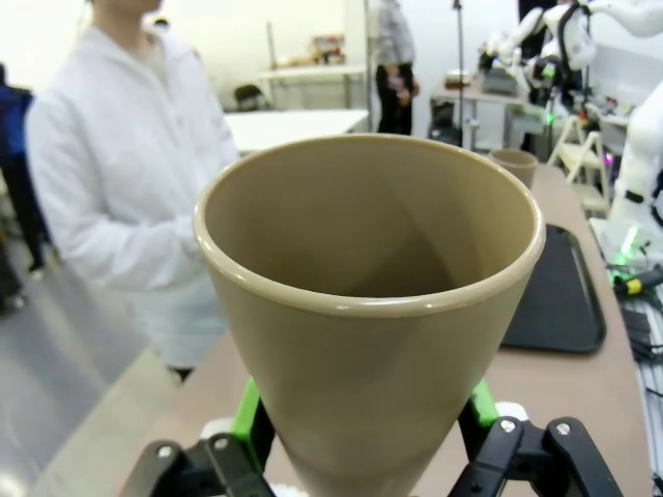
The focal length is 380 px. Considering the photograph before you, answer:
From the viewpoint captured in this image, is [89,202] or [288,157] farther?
[89,202]

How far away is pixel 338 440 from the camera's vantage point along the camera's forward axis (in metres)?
0.085

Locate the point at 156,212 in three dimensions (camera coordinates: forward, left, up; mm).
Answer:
(625, 310, 74)

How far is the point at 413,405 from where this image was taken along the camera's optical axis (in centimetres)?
7.4

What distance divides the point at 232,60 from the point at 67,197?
15.572 feet

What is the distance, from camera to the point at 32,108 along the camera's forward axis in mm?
453

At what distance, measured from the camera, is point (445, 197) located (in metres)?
0.111

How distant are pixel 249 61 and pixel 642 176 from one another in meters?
4.821

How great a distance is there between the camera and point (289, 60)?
419.7cm

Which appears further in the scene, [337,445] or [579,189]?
[579,189]

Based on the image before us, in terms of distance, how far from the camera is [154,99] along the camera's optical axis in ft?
1.956

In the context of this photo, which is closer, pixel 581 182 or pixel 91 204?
pixel 91 204

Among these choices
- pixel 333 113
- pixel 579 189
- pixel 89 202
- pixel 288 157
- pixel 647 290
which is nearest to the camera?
pixel 288 157

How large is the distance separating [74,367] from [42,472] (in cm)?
65.1

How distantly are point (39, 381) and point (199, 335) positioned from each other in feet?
5.175

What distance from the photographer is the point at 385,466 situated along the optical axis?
0.313ft

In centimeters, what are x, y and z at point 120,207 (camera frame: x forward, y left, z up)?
(59.2, 36.9, 8.2)

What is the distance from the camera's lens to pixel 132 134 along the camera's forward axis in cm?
56.3

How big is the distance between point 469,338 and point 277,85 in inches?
166.33

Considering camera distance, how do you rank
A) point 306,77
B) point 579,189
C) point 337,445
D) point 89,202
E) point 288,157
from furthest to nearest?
point 306,77
point 579,189
point 89,202
point 288,157
point 337,445

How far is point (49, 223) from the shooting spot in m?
0.511

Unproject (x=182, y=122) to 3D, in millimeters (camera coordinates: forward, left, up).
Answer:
(657, 283, 252)

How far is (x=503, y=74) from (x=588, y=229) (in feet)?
6.198
